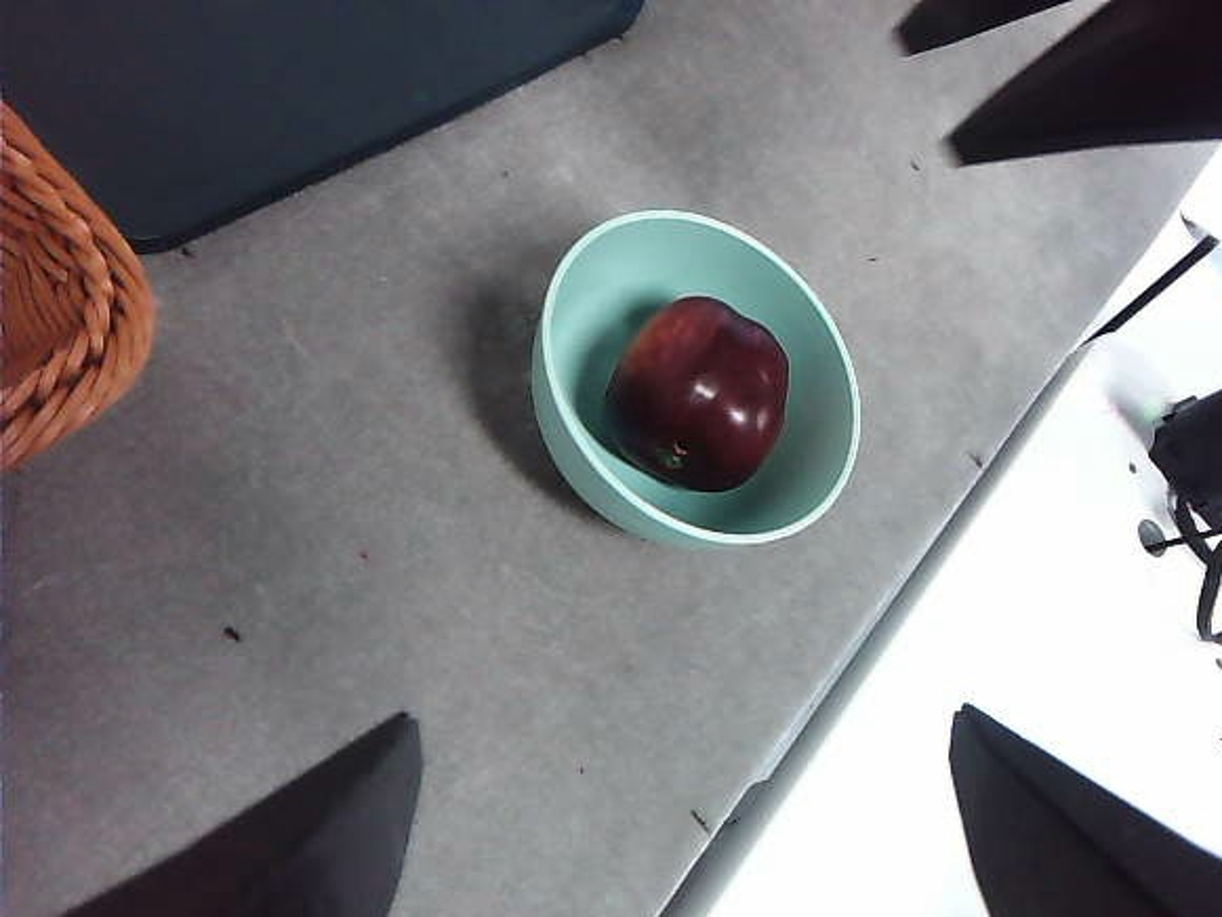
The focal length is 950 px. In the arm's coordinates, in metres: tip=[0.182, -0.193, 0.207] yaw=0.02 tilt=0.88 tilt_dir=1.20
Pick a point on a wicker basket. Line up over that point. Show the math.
Wicker basket: at (76, 303)
Going straight down, the gripper lands at: (423, 857)
Error right in the picture ≈ -0.106 m
Error up in the picture ≈ 0.114 m
Picture right, in the arm's axes = (cos(yaw), sin(yaw)) = (cos(0.02), sin(0.02)) = (1.000, 0.020)
Picture up, in the arm's axes = (-sin(yaw), cos(yaw)) = (-0.020, 1.000)
Move = error right * picture right + error up * picture up = -0.106 * (1.000, 0.020) + 0.114 * (-0.020, 1.000) = (-0.108, 0.112) m
Target = tip + move = (0.182, -0.193) + (-0.108, 0.112) = (0.074, -0.081) m
Length of the move = sqrt((-0.108)^2 + 0.112^2) = 0.156 m
Lined up already (within 0.02 m)? 0.156 >= 0.02, so no
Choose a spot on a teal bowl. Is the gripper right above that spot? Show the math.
Teal bowl: at (653, 257)
Going straight down, the gripper lands at: (423, 857)
Error right in the picture ≈ 0.052 m
Error up in the picture ≈ 0.203 m
Picture right, in the arm's axes = (cos(yaw), sin(yaw)) = (cos(0.02), sin(0.02)) = (1.000, 0.020)
Picture up, in the arm's axes = (-sin(yaw), cos(yaw)) = (-0.020, 1.000)
Move = error right * picture right + error up * picture up = 0.052 * (1.000, 0.020) + 0.203 * (-0.020, 1.000) = (0.048, 0.204) m
Target = tip + move = (0.182, -0.193) + (0.048, 0.204) = (0.230, 0.011) m
Length of the move = sqrt(0.048^2 + 0.204^2) = 0.210 m
Lined up (within 0.02 m)? 0.210 >= 0.02, so no
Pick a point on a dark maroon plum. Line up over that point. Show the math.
Dark maroon plum: at (699, 388)
Going straight down, the gripper lands at: (423, 857)
Error right in the picture ≈ 0.064 m
Error up in the picture ≈ 0.143 m
Picture right, in the arm's axes = (cos(yaw), sin(yaw)) = (cos(0.02), sin(0.02)) = (1.000, 0.020)
Picture up, in the arm's axes = (-sin(yaw), cos(yaw)) = (-0.020, 1.000)
Move = error right * picture right + error up * picture up = 0.064 * (1.000, 0.020) + 0.143 * (-0.020, 1.000) = (0.061, 0.144) m
Target = tip + move = (0.182, -0.193) + (0.061, 0.144) = (0.243, -0.049) m
Length of the move = sqrt(0.061^2 + 0.144^2) = 0.156 m
Lined up already (within 0.02 m)? 0.156 >= 0.02, so no
